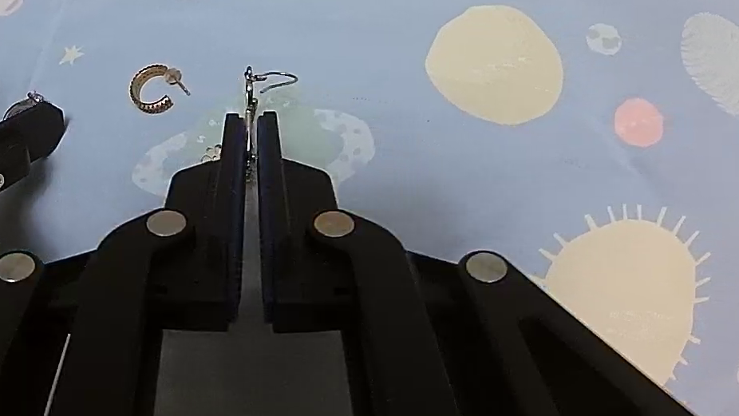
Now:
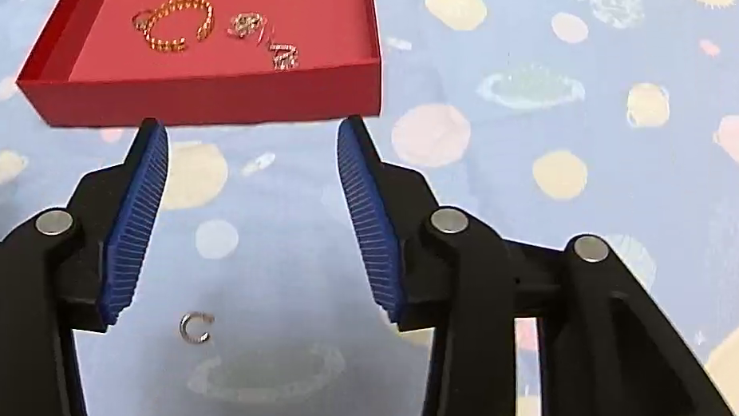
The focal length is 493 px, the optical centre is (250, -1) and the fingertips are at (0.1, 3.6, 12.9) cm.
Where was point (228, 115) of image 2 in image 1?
out of view
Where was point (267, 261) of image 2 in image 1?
out of view
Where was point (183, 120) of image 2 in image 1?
out of view
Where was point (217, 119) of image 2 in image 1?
out of view
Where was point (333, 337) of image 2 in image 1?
[358, 104]
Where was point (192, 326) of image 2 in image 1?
[147, 88]
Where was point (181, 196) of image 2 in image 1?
out of view
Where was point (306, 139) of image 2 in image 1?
out of view
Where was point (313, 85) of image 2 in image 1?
out of view
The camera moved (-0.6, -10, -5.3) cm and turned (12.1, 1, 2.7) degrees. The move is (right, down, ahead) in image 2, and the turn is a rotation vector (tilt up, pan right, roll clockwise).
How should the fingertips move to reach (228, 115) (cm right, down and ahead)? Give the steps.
Same point in image 1: out of view, so can't triangulate
Depth by eye ≈ 30.0 cm
Right of the camera ≈ -1.4 cm
Down from the camera ≈ 7.2 cm
Offset = (right, down, depth) − fingertips = (-1.4, 7.2, 30.0) − (0.1, 3.6, 12.9) = (-1.5, 3.6, 17.1) cm
Is that point where the fingertips would close? no
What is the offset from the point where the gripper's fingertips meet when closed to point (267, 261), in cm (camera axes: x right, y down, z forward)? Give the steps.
Same point in image 1: out of view, so can't triangulate
Depth by eye ≈ 23.3 cm
Right of the camera ≈ 0.9 cm
Down from the camera ≈ 13.8 cm
Offset = (right, down, depth) − fingertips = (0.9, 13.8, 23.3) − (0.1, 3.6, 12.9) = (0.8, 10.2, 10.4) cm
Is that point where the fingertips would close? no
